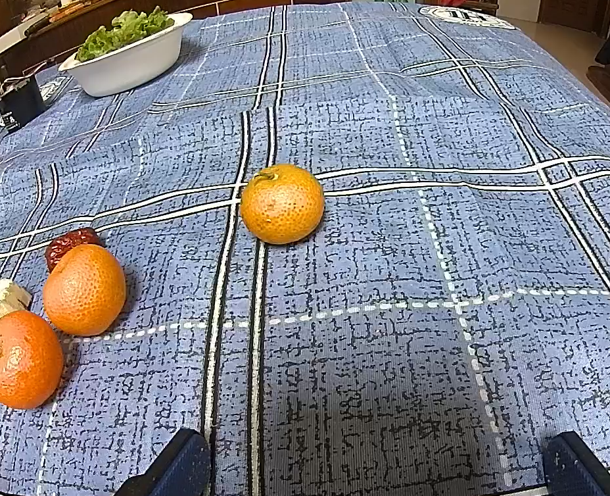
Q: quick check: the surface at column 236, row 442 or the surface at column 135, row 156 closer to cam?
A: the surface at column 236, row 442
Q: Depth estimate for the surface at column 353, row 139, please.
A: 0.221 meters
Q: Taking 0.2 meters as the threshold, is the surface at column 110, row 49 beyond it from the camera?
A: yes
Q: Which is nearer to us in this shot, the surface at column 175, row 196 or the surface at column 273, row 41?
A: the surface at column 175, row 196
Q: Report the depth value at the surface at column 93, row 219.
A: 0.209 meters
Q: Tell me how far it is between the surface at column 236, row 442 and the surface at column 135, row 156.
A: 0.198 meters
